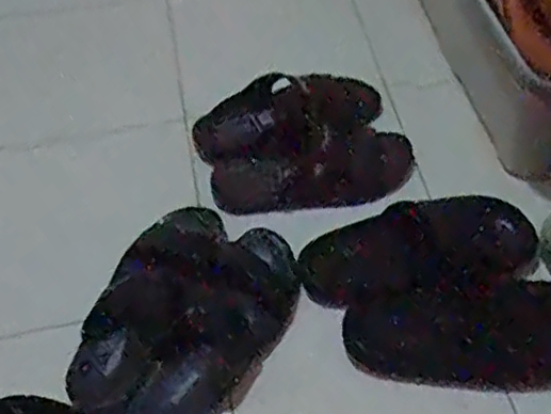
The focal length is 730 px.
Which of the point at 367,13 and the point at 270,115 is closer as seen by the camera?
the point at 270,115

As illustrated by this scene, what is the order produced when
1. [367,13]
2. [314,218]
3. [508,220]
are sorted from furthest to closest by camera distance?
[367,13] > [314,218] > [508,220]

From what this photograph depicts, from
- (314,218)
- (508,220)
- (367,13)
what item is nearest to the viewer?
(508,220)

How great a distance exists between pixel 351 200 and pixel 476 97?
26.3 centimetres

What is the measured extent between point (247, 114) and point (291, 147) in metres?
0.077

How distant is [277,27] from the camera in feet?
4.231

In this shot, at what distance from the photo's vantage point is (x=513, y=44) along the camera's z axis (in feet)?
3.316

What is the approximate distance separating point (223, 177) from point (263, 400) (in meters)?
0.319

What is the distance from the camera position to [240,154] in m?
1.013

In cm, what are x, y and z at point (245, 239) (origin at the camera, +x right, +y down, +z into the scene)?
(-3.7, 4.1, 91.5)

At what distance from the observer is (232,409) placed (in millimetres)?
814

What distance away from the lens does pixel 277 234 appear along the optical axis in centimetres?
92.9

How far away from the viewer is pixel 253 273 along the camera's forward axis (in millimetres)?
904

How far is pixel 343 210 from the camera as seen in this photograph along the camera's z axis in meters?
0.998

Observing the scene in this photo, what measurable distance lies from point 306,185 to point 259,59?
35.5 cm

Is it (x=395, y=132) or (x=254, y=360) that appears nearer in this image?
(x=254, y=360)

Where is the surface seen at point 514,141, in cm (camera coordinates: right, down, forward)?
(34.3, -9.4, 104.0)

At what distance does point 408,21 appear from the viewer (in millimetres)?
1176

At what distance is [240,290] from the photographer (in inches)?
35.35

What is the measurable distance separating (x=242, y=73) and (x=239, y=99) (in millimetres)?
243

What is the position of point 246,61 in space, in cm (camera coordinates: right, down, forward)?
(-5.0, -25.5, 128.0)

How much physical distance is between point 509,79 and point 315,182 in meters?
0.315
